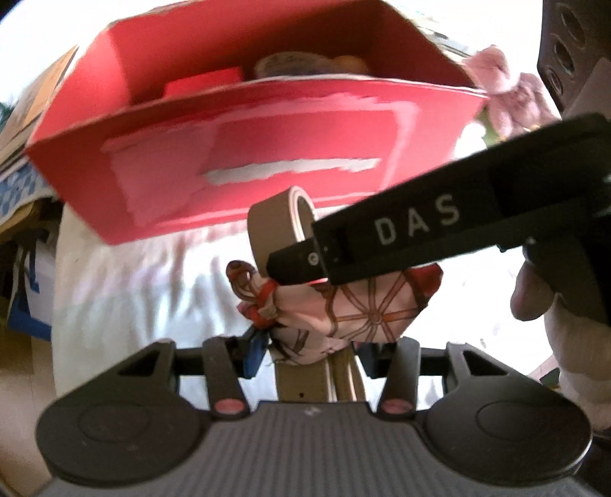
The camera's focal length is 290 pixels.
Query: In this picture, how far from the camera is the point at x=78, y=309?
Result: ~17.2 cm
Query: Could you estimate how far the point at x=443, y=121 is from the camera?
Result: ~16.0 cm
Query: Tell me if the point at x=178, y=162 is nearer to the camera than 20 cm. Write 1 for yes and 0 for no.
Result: 1
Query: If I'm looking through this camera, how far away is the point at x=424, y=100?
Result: ~13.9 cm
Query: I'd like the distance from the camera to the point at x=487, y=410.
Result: ~5.1 cm
